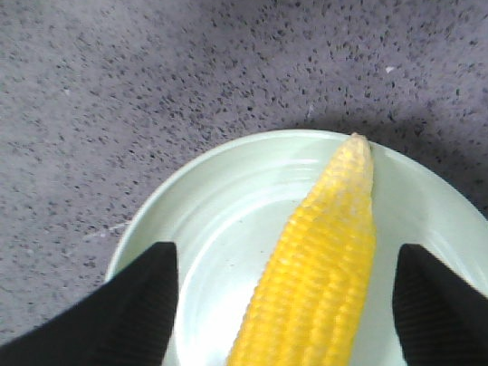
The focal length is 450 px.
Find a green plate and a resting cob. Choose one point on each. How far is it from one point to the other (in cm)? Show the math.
Green plate: pixel (224, 207), depth ≈ 21.1 cm
Resting cob: pixel (292, 346), depth ≈ 15.2 cm
Gap across the image ≈ 5.2 cm
Depth gap = 21.1 - 15.2 = 5.9 cm
Straight-line distance = √(gap across the image² + depth gap²) = √(5.2² + 5.9²) = 7.9 cm
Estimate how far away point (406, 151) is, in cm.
20.1
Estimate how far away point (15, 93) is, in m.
0.264
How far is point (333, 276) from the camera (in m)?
0.153
